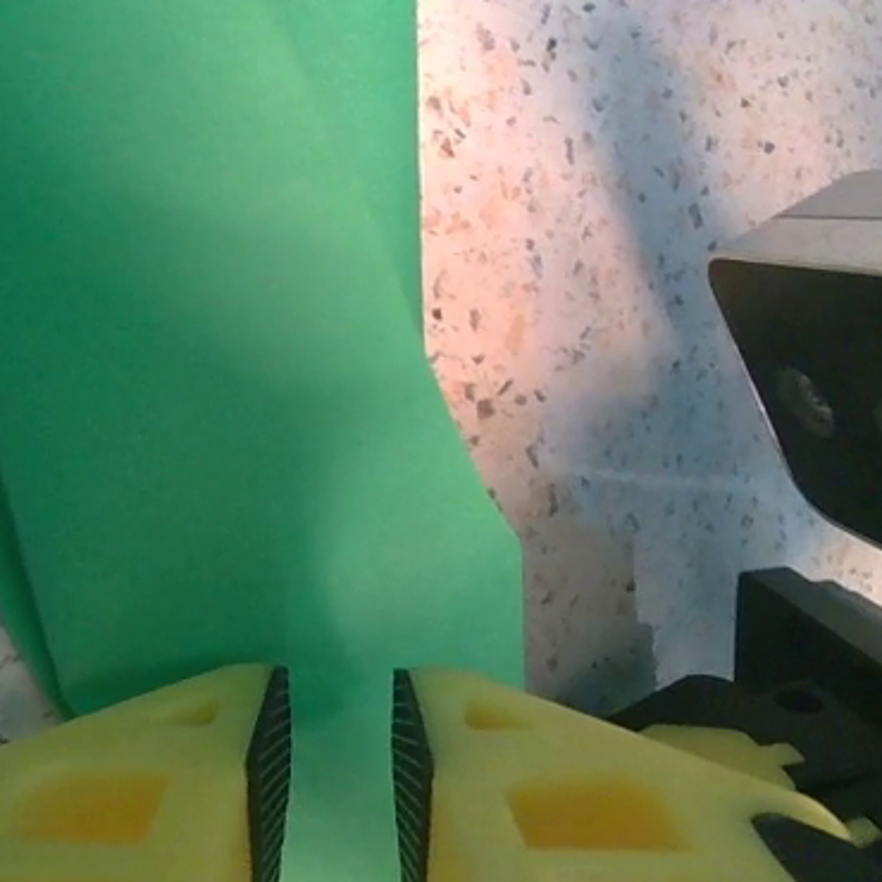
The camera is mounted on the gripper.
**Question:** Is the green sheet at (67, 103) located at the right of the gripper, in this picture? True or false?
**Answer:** False.

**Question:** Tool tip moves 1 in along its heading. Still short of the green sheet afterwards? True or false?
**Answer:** False.

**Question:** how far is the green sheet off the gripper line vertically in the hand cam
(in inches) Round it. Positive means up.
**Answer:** 2

